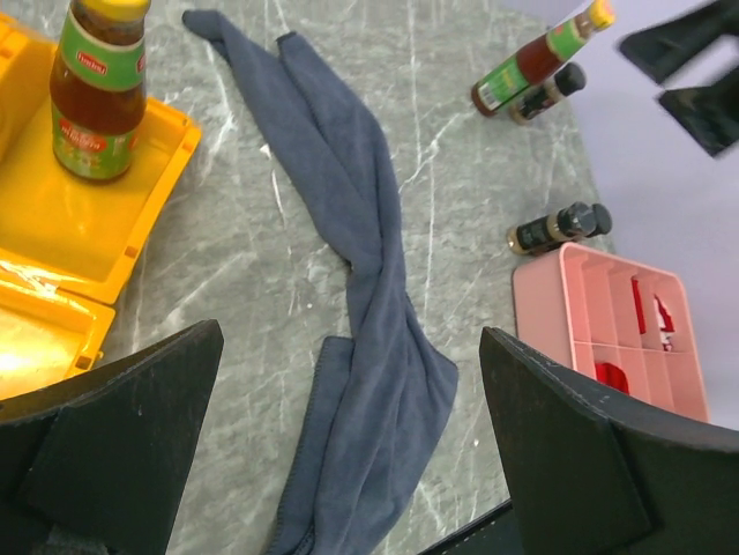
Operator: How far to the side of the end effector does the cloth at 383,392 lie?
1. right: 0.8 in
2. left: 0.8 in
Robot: 1
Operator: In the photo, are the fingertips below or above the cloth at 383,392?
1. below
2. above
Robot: 2
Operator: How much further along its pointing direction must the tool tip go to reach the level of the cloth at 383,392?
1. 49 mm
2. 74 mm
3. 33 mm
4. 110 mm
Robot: 4
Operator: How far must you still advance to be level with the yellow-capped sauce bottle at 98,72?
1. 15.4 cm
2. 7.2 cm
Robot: 1
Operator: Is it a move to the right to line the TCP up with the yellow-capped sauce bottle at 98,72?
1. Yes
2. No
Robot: 2
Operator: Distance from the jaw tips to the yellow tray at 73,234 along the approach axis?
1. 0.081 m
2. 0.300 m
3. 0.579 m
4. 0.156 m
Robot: 4
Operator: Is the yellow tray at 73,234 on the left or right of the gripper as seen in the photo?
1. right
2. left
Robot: 2
